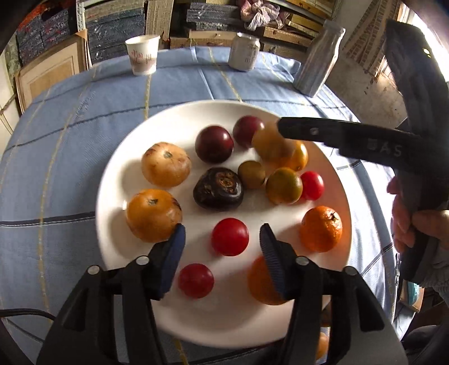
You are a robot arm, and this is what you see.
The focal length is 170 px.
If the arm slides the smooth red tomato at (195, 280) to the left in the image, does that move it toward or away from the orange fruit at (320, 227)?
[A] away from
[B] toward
A

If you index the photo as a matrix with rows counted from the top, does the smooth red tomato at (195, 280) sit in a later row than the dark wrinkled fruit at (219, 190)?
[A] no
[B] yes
B

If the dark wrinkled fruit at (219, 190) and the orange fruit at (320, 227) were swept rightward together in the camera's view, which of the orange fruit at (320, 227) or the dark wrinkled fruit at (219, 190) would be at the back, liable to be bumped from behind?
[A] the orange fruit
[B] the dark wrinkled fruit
B

